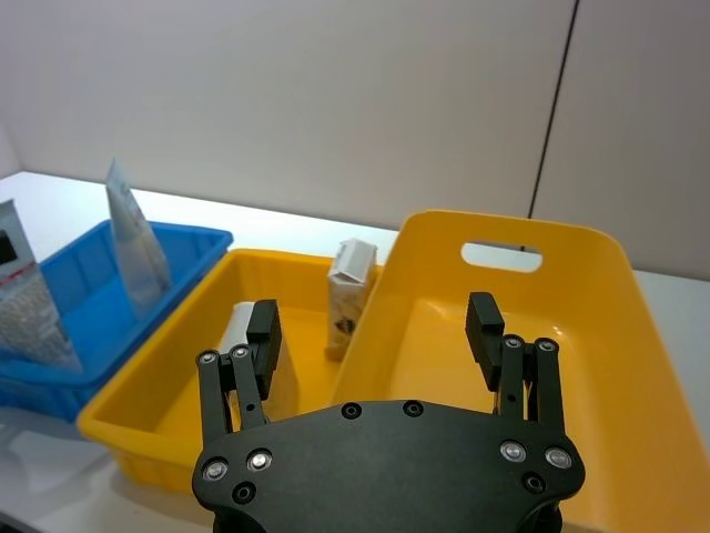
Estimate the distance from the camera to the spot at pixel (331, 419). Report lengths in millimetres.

119 millimetres

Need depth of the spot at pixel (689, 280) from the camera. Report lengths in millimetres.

536 millimetres

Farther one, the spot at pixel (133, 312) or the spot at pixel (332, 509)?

the spot at pixel (133, 312)

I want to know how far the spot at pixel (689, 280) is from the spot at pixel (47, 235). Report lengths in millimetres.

883 millimetres

